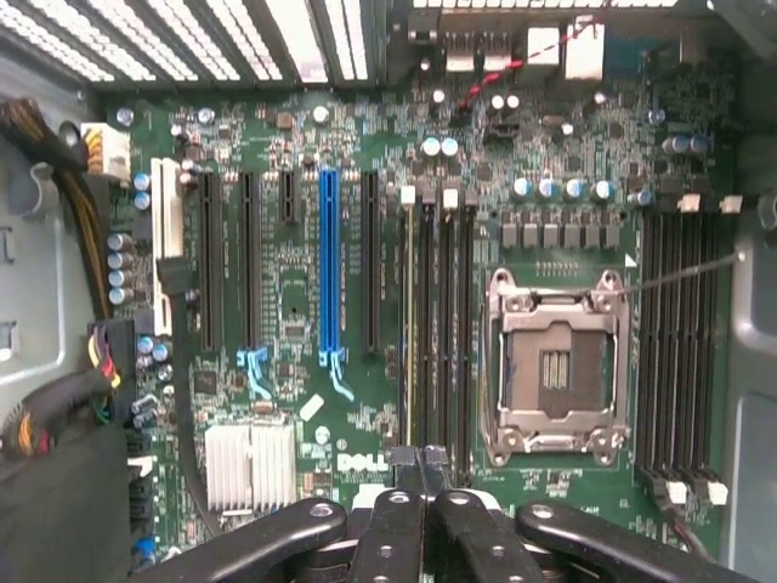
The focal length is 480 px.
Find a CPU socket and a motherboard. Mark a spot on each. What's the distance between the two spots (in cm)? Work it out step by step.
CPU socket: pixel (554, 345), depth ≈ 24.5 cm
Motherboard: pixel (421, 258), depth ≈ 24.3 cm
Offset across the image ≈ 8.1 cm
Depth offset = 24.5 - 24.3 = 0.2 cm
Straight-line distance = √(offset across the image² + depth offset²) = √(8.1² + 0.2²) = 8.1 cm
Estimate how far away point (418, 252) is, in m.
0.243
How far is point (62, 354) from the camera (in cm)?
22.2
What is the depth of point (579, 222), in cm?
24.3
